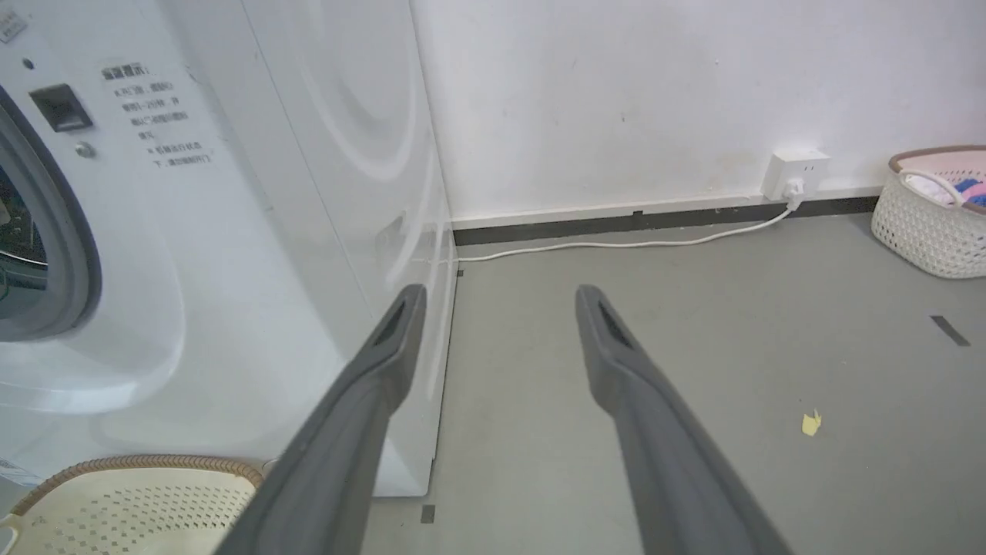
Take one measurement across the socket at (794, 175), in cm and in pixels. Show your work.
Physical size ≈ 11.8 cm
Edges: (766, 175), (826, 175)
Size in the image = 826 - 766 = 60 px
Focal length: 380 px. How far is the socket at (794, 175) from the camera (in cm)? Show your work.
Depth = focal length · physical size / size in the image = 380 · 11.8 / 60 = 74.7 cm
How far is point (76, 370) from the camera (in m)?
0.33
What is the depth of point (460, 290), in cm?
76.6
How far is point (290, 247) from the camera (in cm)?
21.2
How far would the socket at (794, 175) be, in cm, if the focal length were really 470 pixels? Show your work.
Depth = focal length · physical size / size in the image = 470 · 11.8 / 60 = 92.4 cm
